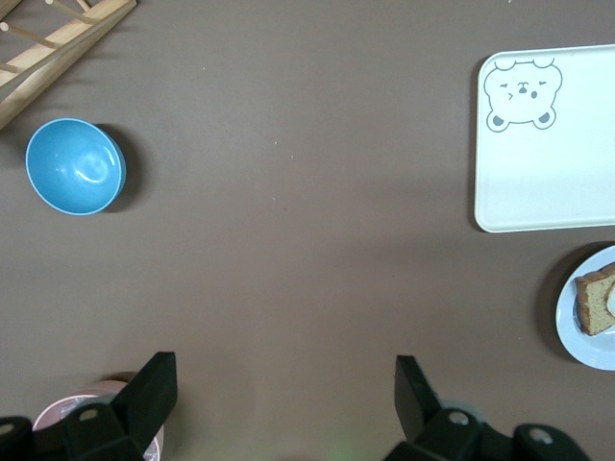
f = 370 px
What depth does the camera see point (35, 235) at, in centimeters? Roughly 59.7 cm.
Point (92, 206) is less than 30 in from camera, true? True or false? true
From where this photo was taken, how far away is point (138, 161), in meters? Estimated at 0.575 m.
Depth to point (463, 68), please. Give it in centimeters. 55.0 cm, roughly.
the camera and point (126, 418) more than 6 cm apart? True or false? true
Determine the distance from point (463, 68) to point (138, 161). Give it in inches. The distance is about 20.2 in.
